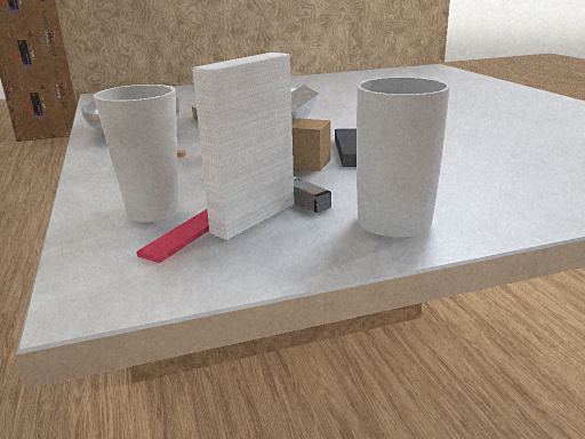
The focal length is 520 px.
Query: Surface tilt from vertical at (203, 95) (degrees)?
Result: ~0°
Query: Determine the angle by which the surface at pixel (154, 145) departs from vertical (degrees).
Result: ~5°
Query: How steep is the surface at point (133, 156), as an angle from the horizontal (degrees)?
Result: ~85°
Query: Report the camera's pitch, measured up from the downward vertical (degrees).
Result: ~65°
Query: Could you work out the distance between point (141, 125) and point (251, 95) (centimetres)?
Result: ~9.4 cm
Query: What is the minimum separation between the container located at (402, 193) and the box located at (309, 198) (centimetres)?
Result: ~2.8 cm
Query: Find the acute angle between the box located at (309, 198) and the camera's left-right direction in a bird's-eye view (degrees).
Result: ~51°
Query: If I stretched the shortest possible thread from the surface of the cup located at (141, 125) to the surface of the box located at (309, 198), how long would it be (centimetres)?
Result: ~9.3 cm
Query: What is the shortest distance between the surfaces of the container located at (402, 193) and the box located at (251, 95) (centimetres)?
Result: ~6.0 cm
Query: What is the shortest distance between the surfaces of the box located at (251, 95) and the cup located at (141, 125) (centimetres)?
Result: ~4.6 cm
